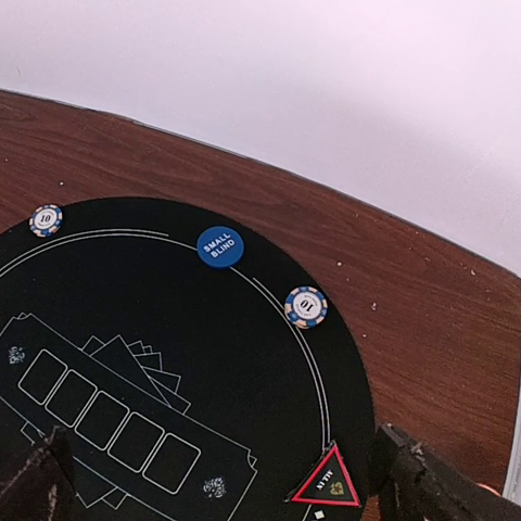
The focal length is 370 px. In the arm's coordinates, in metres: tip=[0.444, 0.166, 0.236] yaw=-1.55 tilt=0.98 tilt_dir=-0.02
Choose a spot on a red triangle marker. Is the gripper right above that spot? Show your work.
Red triangle marker: at (328, 485)
Spot straight below the gripper: (212, 462)
Offset right in the image ≈ 0.096 m
Offset up in the image ≈ -0.027 m
Image right, in the arm's axes = (cos(yaw), sin(yaw)) = (cos(-1.55), sin(-1.55)) = (0.021, -1.000)
Image up, in the arm's axes = (-sin(yaw), cos(yaw)) = (1.000, 0.021)
Move = offset right × image right + offset up × image up = 0.096 × (0.021, -1.000) + (-0.027) × (1.000, 0.021) = (-0.025, -0.097) m
Goal = tip + move = (0.444, 0.166) + (-0.025, -0.097) = (0.419, 0.069) m
Distance to move = √((-0.025)² + (-0.097)²) = 0.100 m
Lined up (within 0.02 m)? 0.100 ≥ 0.02, so no
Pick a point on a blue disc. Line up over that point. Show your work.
Blue disc: at (219, 244)
Spot straight below the gripper: (212, 462)
Offset right in the image ≈ 0.008 m
Offset up in the image ≈ 0.212 m
Image right, in the arm's axes = (cos(yaw), sin(yaw)) = (cos(-1.55), sin(-1.55)) = (0.021, -1.000)
Image up, in the arm's axes = (-sin(yaw), cos(yaw)) = (1.000, 0.021)
Move = offset right × image right + offset up × image up = 0.008 × (0.021, -1.000) + 0.212 × (1.000, 0.021) = (0.212, -0.004) m
Goal = tip + move = (0.444, 0.166) + (0.212, -0.004) = (0.656, 0.162) m
Distance to move = √(0.212² + (-0.004)²) = 0.212 m
Lined up before the move (within 0.02 m)? 0.212 ≥ 0.02, so no
